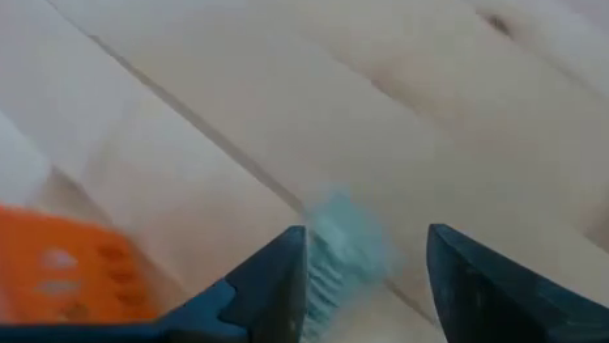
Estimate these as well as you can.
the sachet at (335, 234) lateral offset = Left: 9 mm.
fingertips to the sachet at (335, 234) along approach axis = 11 mm.
